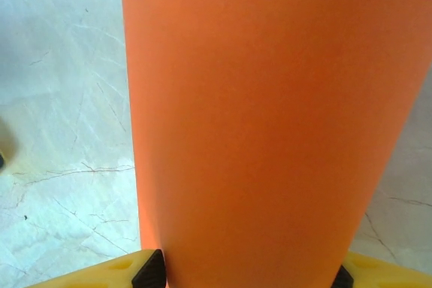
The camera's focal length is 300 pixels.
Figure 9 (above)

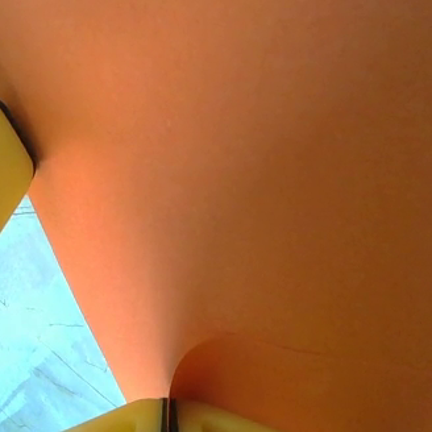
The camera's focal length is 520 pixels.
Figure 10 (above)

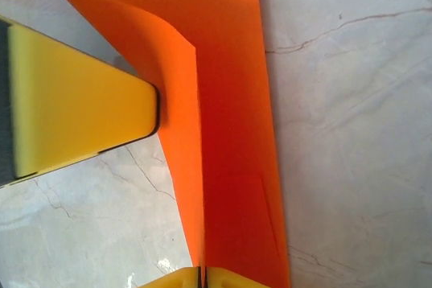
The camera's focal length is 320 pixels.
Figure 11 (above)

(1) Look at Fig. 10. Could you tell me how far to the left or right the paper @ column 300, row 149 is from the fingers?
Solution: Right: 1.1 cm
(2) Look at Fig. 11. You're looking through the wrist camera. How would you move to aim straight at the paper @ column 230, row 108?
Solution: Right: 0.8 cm / up: 4.7 cm
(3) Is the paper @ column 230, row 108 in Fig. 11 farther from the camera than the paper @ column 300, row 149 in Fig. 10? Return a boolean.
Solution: True
